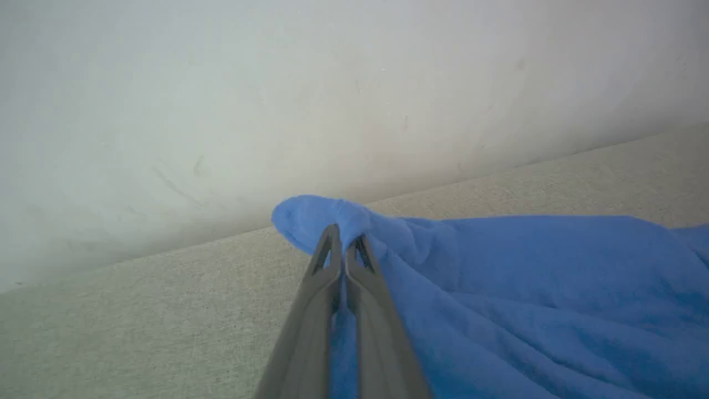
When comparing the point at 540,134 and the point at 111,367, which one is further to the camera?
the point at 540,134

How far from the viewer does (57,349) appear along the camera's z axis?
162 mm

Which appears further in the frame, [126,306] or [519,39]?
[519,39]

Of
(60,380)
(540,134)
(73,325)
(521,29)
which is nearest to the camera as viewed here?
(60,380)

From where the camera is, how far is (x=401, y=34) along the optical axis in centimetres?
21.5

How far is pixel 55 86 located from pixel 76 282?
0.491 ft

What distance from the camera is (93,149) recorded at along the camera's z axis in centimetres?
24.1

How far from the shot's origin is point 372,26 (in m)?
0.207

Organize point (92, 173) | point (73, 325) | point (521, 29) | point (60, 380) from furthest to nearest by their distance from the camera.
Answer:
point (92, 173)
point (521, 29)
point (73, 325)
point (60, 380)

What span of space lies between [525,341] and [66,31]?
0.343 metres

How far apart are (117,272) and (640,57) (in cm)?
52.8

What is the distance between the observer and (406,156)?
323mm

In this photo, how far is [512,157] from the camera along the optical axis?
1.186 feet

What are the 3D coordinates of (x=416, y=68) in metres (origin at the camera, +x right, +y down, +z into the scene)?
(0.057, -0.109, 0.240)

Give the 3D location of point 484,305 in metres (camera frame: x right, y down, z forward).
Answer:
(0.078, 0.066, 0.160)

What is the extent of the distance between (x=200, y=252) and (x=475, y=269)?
206 millimetres

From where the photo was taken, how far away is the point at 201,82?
21.6 centimetres

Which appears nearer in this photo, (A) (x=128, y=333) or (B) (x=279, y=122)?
(A) (x=128, y=333)

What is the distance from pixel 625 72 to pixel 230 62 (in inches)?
15.65

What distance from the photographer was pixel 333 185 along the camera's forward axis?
33.9 centimetres

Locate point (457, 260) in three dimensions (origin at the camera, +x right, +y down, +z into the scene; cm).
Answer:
(7.3, 4.7, 18.9)

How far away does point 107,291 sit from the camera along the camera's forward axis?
19.4 centimetres

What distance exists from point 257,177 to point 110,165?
13.7 centimetres
